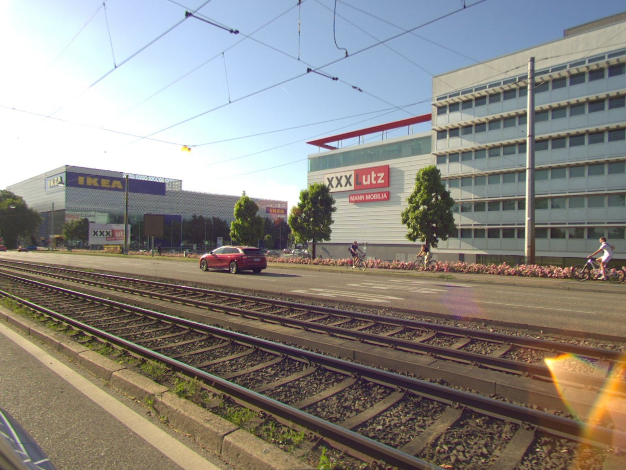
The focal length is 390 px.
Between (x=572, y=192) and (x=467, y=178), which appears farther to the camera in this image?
(x=467, y=178)

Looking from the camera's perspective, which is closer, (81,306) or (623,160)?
(81,306)

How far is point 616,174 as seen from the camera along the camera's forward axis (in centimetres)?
4099

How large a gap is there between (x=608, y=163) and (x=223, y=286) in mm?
44756

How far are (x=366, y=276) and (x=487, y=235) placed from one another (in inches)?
1344

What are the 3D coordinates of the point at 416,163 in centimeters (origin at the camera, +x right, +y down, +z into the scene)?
(2034, -1363, 7621)

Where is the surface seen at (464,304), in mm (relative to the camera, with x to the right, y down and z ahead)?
(4364, 1928, 11163)

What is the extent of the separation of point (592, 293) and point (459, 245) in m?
39.3

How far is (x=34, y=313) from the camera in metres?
9.39

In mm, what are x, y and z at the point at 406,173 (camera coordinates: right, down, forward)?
(18723, -11862, 77613)

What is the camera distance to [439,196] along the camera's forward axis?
80.9 ft

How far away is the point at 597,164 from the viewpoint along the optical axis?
42.1 metres

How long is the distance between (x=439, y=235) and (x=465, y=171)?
102 ft

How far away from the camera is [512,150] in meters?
48.6

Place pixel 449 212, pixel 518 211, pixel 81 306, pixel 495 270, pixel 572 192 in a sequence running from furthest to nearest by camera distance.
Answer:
pixel 518 211 → pixel 572 192 → pixel 449 212 → pixel 495 270 → pixel 81 306

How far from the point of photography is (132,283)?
1641 centimetres

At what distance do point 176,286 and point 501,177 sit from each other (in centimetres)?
4541

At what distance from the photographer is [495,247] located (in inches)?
1946

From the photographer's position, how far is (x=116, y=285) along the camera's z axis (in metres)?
16.5

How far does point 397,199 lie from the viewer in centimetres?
7907

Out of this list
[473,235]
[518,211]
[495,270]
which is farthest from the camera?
[473,235]

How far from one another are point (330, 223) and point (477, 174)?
84.1 feet

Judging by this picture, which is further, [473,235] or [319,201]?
[473,235]
